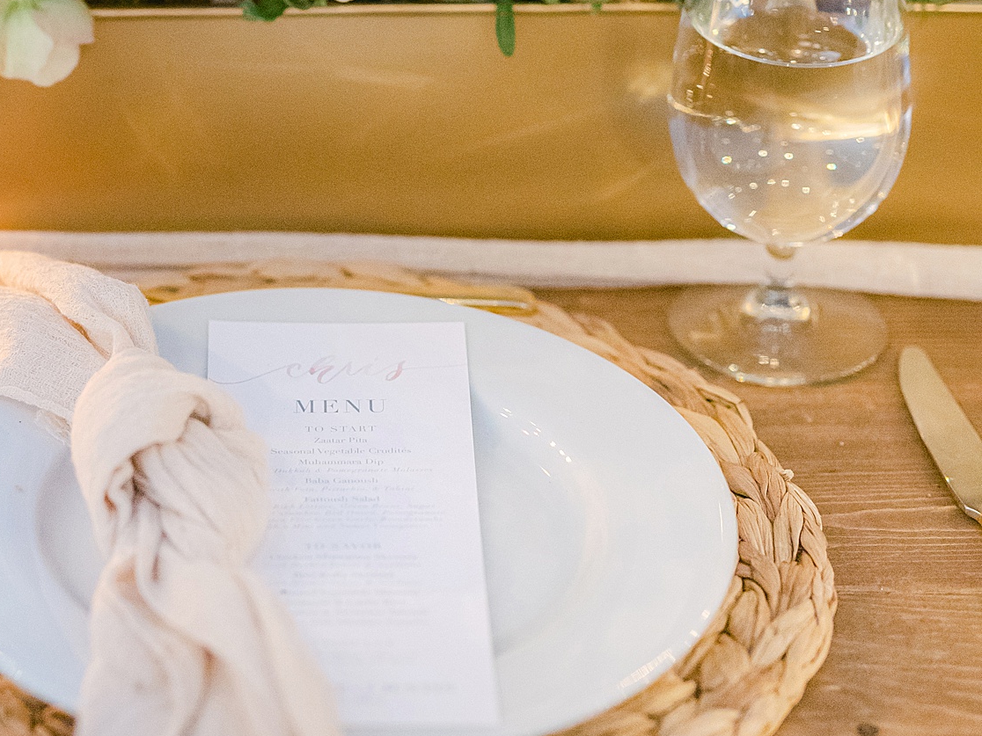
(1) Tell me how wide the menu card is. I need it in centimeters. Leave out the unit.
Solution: 7.7
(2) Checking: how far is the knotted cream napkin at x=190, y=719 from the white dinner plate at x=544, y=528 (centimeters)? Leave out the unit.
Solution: 17.2
